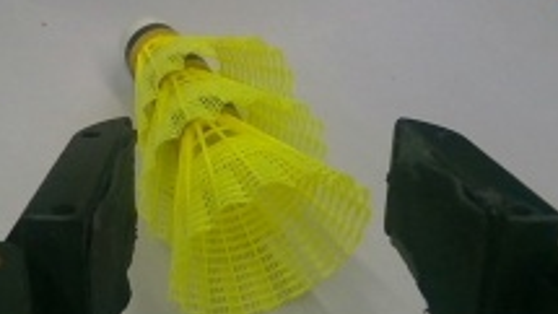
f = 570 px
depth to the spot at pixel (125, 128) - 97 millimeters.
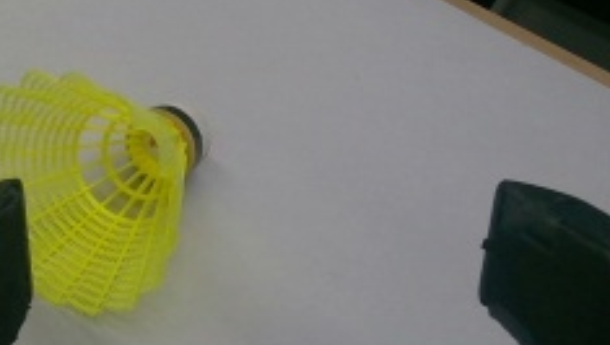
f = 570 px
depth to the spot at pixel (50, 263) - 153 millimeters.
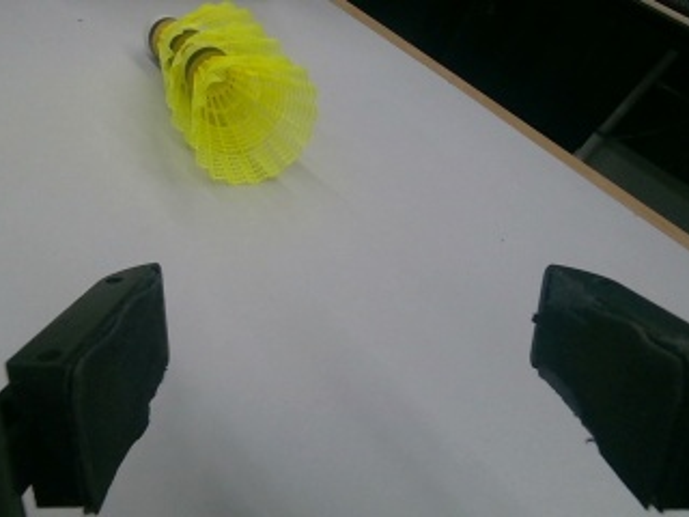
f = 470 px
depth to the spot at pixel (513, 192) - 341 millimeters.
